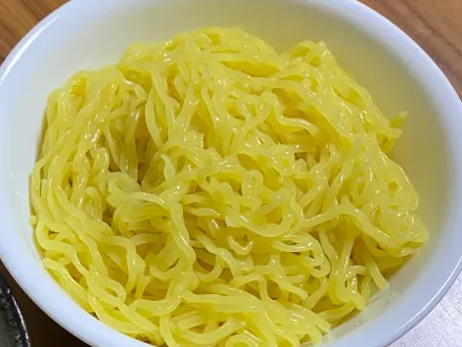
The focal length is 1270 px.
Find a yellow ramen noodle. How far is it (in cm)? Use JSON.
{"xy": [223, 193], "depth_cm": 43.5}
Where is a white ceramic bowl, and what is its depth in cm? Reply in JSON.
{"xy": [282, 25], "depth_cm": 47.1}
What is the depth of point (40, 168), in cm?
45.0
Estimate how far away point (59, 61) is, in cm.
46.0
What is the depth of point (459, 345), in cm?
44.0
